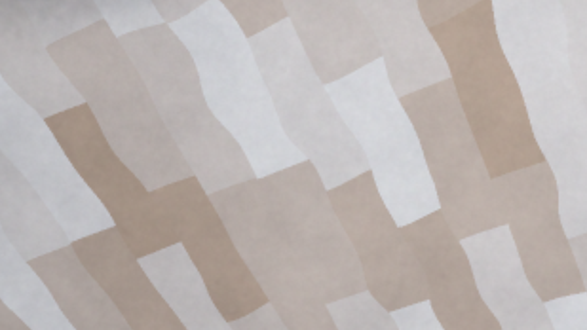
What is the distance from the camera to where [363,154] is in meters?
0.334

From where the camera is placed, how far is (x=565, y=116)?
32.5 centimetres

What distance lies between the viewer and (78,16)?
30.2cm

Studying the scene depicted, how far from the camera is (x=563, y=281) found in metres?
0.370

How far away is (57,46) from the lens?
1.013ft

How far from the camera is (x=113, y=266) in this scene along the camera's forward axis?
1.203 feet
